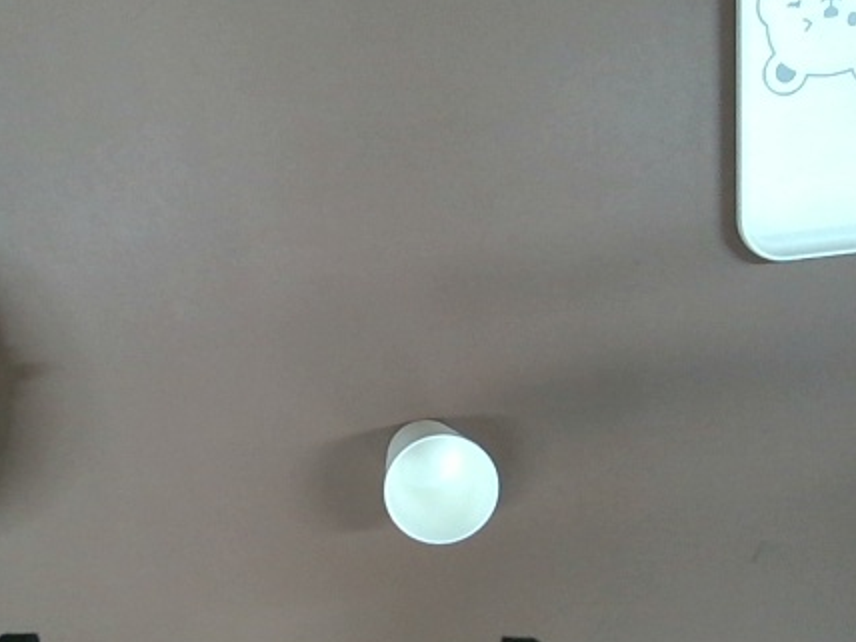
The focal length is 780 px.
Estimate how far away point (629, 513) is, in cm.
61.3
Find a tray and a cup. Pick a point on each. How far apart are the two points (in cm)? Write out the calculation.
Tray: at (843, 7), depth ≈ 53.7 cm
Cup: at (439, 479), depth ≈ 51.8 cm
Difference across the image ≈ 43.5 cm
Depth difference = 53.7 - 51.8 = 1.9 cm
Straight-line distance = √(difference across the image² + depth difference²) = √(43.5² + 1.9²) = 43.5 cm
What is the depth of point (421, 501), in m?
0.523
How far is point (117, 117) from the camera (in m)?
0.552
